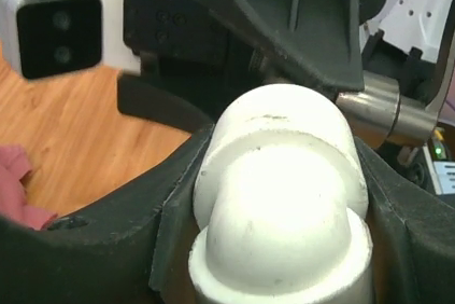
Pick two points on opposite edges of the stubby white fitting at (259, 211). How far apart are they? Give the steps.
Actual size ≈ 3.6 cm
Edge pixels: (194, 213), (365, 209)
Apparent size = sqrt((365 - 194)^2 + (213 - 209)^2) = 171 px
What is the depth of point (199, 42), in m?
0.213
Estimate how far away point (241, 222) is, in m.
0.074
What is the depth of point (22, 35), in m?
0.203
